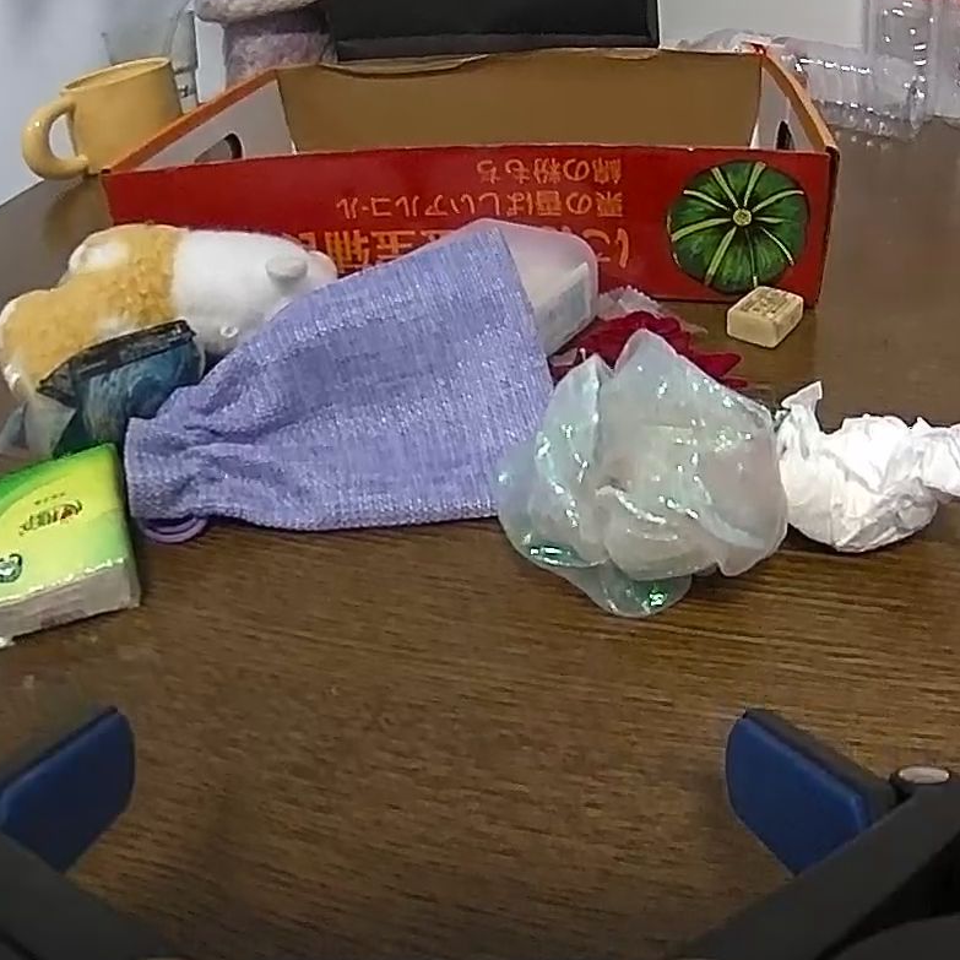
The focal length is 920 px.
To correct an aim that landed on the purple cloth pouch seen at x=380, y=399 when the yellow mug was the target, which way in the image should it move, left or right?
Left.
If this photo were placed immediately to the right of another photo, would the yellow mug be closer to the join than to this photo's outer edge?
Yes.
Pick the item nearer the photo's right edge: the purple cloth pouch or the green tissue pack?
The purple cloth pouch.
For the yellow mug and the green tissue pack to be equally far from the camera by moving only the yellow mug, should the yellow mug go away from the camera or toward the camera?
Toward the camera.
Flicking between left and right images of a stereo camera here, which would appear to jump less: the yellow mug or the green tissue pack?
The yellow mug.
